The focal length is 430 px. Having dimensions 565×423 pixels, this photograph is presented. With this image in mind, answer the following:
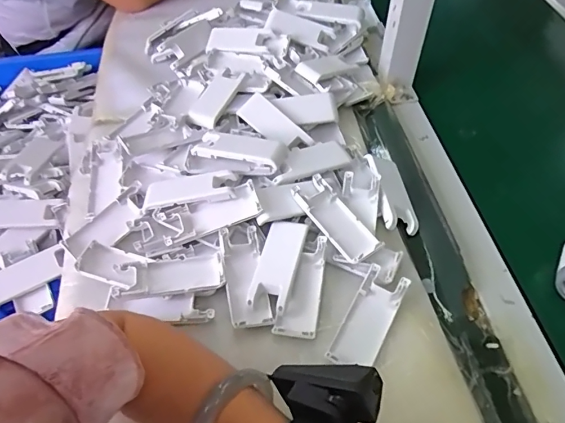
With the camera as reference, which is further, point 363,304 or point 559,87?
point 559,87

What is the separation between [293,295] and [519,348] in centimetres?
20.6

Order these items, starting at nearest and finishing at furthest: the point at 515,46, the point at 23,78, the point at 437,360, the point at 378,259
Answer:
the point at 437,360
the point at 378,259
the point at 23,78
the point at 515,46

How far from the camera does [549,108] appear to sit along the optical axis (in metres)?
1.171

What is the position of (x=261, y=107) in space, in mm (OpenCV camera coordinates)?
(-27, -129, 532)

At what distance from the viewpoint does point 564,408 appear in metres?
0.364

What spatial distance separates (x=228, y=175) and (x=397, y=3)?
31.0 cm

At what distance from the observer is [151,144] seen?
50.9cm

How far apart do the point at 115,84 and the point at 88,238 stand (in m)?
0.286

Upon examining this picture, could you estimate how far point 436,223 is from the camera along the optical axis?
461 millimetres

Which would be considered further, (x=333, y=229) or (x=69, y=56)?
(x=69, y=56)

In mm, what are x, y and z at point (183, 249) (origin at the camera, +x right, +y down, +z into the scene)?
(-104, 40, 444)

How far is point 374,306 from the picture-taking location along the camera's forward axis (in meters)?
0.402

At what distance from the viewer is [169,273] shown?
415mm

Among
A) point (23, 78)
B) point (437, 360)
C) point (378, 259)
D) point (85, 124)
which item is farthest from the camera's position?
point (23, 78)

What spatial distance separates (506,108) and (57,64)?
1.089m

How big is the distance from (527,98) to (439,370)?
1040 mm

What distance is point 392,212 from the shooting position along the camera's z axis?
460 mm

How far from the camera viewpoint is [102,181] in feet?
1.579

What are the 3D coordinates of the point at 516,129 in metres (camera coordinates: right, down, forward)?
(0.629, -0.221, 1.201)

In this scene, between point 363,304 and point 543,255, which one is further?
point 543,255

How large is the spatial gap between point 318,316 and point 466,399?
0.134m

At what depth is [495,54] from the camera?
3.699ft
